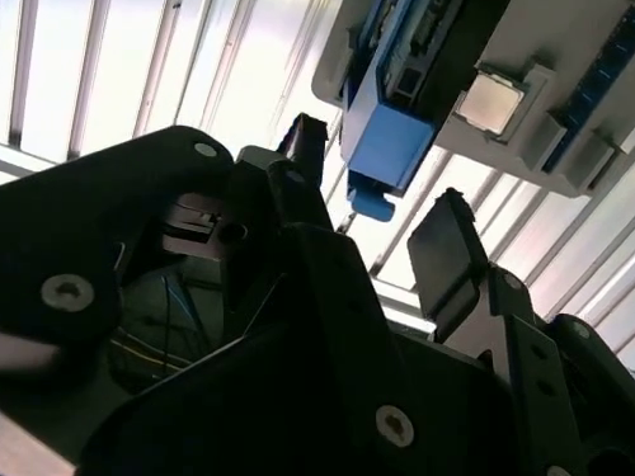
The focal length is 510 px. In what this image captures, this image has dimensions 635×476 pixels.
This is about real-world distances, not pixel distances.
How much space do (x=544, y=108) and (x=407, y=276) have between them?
0.167 meters

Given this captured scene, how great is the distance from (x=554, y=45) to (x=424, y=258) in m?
0.216

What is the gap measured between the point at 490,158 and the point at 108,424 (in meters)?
0.317

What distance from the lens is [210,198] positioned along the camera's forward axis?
103 mm

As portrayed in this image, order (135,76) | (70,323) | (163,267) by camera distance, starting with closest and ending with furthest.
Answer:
(70,323) < (163,267) < (135,76)

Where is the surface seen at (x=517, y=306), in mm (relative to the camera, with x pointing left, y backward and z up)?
(-46, -114, -16)

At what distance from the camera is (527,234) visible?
0.380m

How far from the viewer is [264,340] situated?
81 millimetres

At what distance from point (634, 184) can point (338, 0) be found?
247 mm

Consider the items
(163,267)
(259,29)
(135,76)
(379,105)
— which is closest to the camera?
(163,267)

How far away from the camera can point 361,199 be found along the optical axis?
0.179 metres

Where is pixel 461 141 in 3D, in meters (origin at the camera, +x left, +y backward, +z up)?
(-0.096, -0.329, 0.064)

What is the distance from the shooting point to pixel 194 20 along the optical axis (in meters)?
0.303

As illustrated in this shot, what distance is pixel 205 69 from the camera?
32.1cm

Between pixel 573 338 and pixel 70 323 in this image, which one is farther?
pixel 573 338

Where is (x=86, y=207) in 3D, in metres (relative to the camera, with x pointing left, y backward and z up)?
(0.037, -0.083, 0.005)

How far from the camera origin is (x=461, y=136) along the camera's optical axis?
1.072 feet

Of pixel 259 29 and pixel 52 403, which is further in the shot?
pixel 259 29

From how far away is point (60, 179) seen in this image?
0.280 feet

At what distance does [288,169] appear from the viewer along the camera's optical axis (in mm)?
119

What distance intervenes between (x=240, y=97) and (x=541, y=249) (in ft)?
0.838

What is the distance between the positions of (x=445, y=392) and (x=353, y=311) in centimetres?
2.2

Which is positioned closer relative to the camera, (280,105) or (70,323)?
(70,323)
